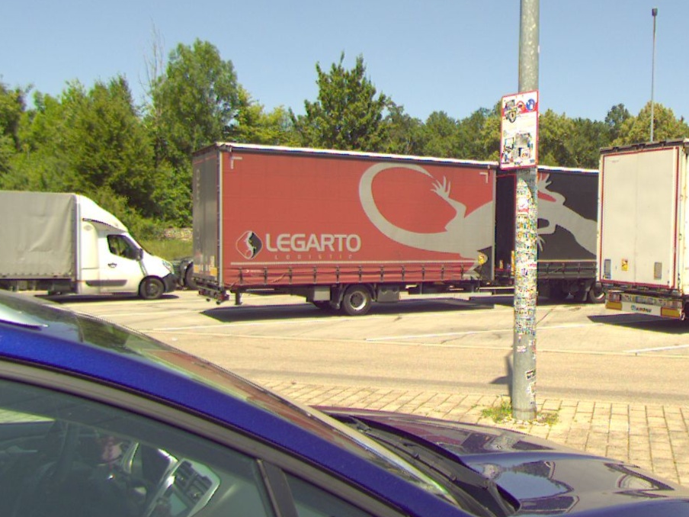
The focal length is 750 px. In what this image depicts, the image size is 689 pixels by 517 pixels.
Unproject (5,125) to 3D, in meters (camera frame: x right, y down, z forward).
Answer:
(-20.77, -7.90, 49.27)

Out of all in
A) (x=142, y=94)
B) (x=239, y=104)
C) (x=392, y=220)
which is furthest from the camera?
(x=142, y=94)

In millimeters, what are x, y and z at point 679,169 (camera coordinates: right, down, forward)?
(7064, -1798, 15174)

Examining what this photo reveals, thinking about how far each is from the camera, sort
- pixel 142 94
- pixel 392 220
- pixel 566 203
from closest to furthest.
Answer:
pixel 392 220 → pixel 566 203 → pixel 142 94

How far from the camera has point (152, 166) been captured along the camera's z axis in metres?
40.2

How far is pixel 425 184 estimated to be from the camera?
19931mm

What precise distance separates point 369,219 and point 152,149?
1192 inches

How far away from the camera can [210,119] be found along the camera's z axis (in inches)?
1635

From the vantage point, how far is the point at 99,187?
3424 cm

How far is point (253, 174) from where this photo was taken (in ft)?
58.9

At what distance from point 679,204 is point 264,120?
32131 millimetres

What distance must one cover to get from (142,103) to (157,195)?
8093mm

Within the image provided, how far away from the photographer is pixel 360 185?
1914cm

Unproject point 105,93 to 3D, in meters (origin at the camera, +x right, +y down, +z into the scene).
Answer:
(-13.42, -9.00, 44.64)

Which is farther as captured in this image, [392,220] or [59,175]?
[59,175]

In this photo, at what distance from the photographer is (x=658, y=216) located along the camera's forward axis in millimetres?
15532

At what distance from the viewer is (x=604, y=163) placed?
55.9 ft

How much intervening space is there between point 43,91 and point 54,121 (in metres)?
4.76

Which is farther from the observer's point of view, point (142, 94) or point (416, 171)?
point (142, 94)

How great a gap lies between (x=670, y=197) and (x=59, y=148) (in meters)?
34.4

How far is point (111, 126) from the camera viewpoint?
38.3 m

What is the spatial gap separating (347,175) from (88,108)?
2455 centimetres

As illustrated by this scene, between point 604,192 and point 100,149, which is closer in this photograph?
point 604,192
